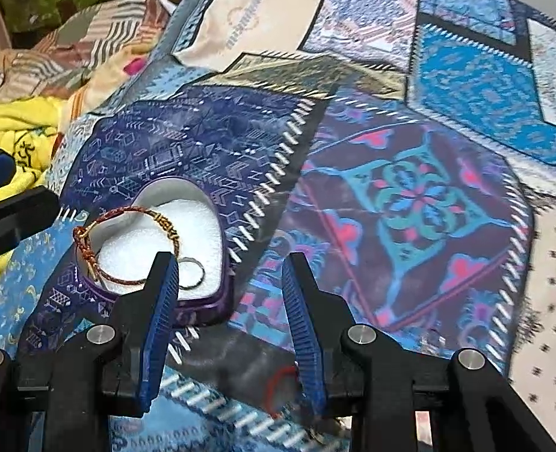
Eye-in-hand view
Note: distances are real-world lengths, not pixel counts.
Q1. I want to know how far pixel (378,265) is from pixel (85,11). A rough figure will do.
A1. about 46 in

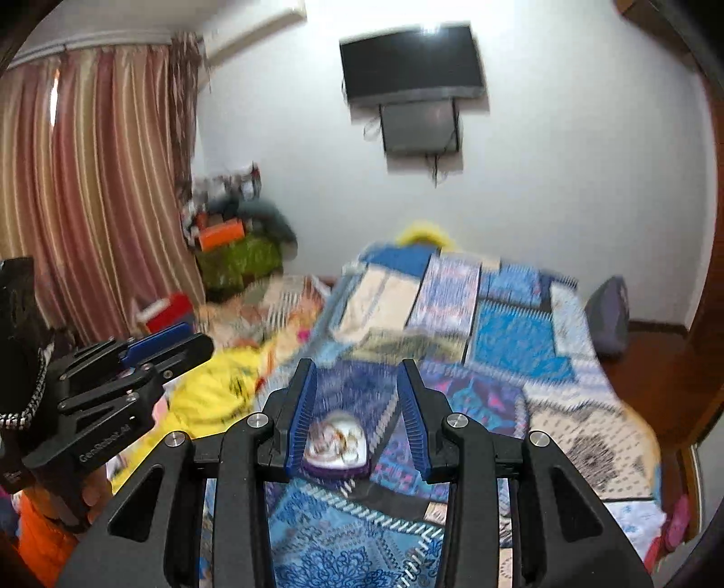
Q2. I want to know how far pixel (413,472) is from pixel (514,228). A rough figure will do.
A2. about 54 in

